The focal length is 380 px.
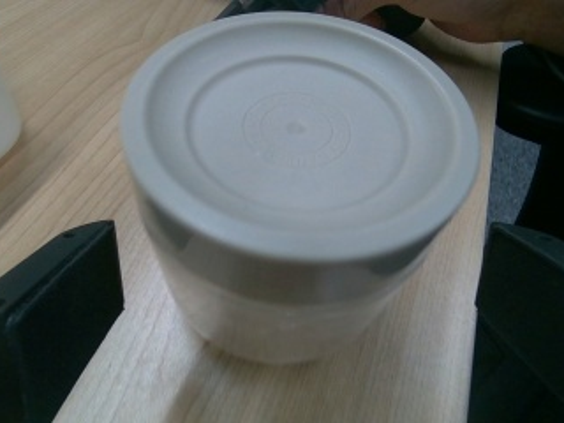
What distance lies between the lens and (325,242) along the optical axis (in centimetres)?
6.7

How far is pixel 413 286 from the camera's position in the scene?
159 mm

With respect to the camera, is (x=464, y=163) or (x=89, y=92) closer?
(x=464, y=163)

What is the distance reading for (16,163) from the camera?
179mm

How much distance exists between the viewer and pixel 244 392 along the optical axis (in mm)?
131

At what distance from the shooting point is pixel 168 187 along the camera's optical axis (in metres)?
0.070

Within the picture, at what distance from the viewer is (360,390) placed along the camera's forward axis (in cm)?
13.4

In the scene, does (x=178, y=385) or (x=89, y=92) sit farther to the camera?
(x=89, y=92)

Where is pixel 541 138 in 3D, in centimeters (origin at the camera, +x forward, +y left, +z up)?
(23.3, -15.5, 4.4)

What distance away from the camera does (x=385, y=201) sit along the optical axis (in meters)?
0.077

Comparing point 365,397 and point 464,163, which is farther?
point 365,397

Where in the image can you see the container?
(298, 166)

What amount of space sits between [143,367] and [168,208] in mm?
89

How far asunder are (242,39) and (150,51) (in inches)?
6.46

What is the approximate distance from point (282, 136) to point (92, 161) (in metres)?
0.135

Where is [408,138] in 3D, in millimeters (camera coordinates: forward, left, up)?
(89, -29, 17)

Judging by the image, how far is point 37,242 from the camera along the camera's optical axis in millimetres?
157
